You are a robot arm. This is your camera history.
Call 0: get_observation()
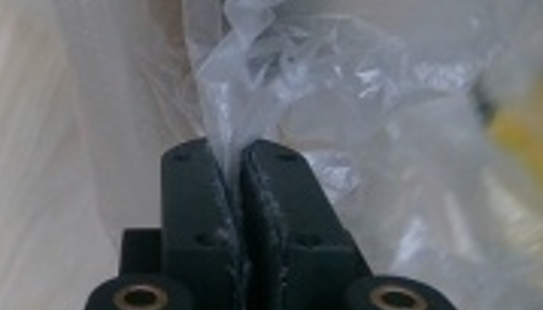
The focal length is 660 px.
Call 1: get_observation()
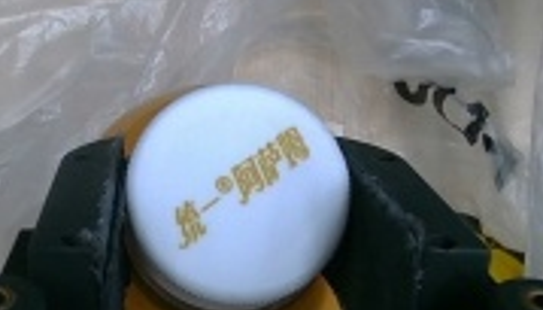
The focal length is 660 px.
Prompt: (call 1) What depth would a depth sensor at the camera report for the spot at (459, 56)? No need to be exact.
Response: ~23 cm

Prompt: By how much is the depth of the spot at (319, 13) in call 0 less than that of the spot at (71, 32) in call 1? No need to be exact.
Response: 4 cm

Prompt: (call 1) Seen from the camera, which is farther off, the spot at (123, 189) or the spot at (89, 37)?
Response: The spot at (89, 37)

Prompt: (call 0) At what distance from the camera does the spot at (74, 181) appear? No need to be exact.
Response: ~22 cm

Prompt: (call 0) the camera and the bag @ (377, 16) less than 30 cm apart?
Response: Yep

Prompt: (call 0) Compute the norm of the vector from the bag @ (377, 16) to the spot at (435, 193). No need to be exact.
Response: ~5 cm

